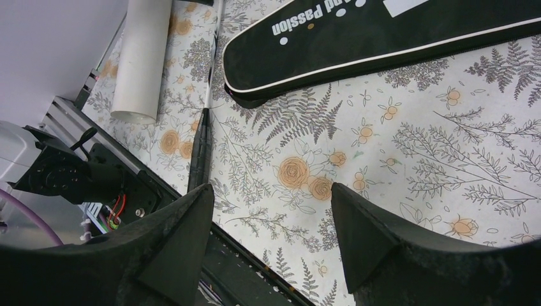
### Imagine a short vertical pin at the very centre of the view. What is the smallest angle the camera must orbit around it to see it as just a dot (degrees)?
27

